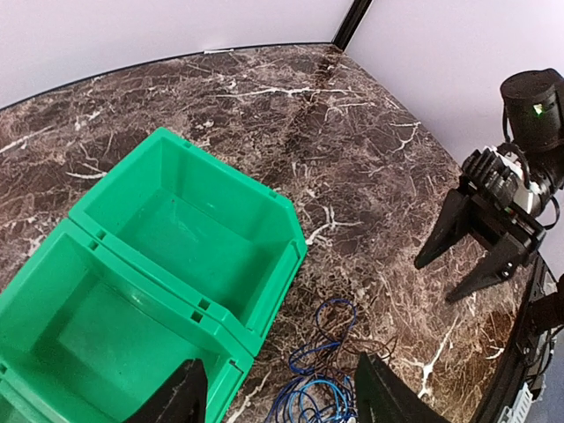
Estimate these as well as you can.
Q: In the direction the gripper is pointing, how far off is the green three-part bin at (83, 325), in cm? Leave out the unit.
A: 9.4
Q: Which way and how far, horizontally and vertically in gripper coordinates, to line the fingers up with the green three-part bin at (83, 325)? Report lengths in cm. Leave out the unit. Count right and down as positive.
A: [-17.1, 9.1]
